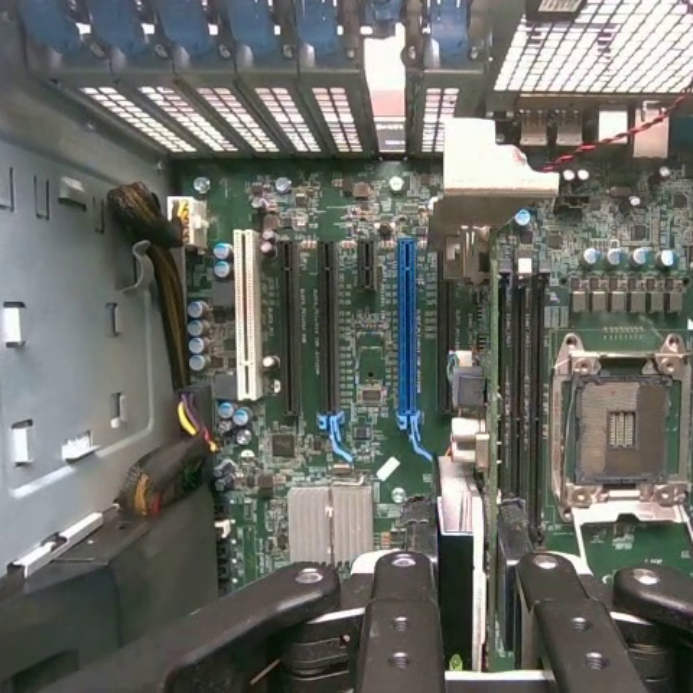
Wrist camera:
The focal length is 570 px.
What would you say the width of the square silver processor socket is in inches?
Approximately 3.1 in.
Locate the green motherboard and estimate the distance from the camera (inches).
(361, 363), 11.8 in
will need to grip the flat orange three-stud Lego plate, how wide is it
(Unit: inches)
Flat orange three-stud Lego plate not found.
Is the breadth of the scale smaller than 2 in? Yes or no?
No scale in view.
